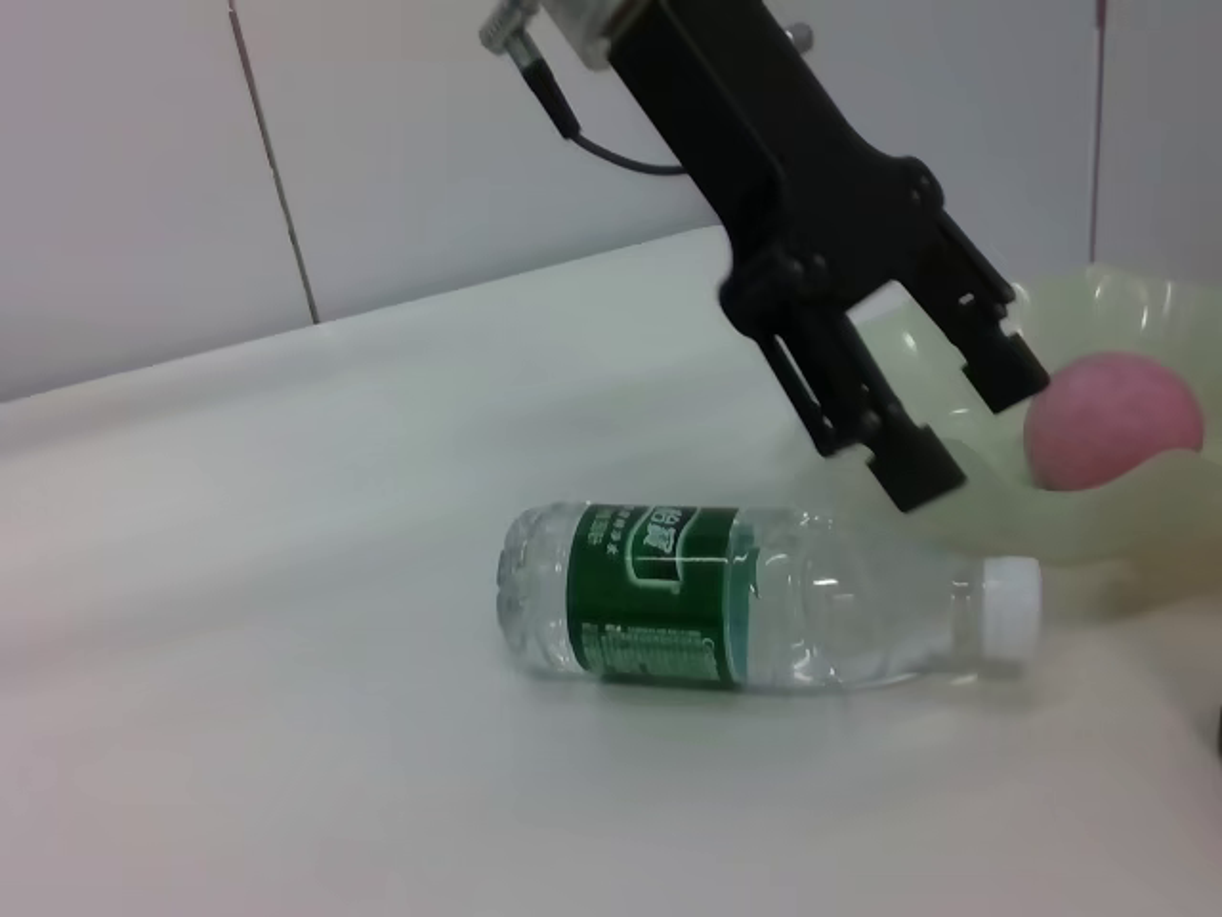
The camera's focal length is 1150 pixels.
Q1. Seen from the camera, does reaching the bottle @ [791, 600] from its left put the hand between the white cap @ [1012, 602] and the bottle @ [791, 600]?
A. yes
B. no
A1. B

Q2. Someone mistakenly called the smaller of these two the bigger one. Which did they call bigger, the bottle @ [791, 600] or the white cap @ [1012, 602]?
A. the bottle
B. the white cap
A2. B

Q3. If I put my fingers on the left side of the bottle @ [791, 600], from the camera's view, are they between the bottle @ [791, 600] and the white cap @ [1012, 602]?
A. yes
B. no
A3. B

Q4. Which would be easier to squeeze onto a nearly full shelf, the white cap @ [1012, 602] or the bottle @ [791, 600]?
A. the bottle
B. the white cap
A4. B

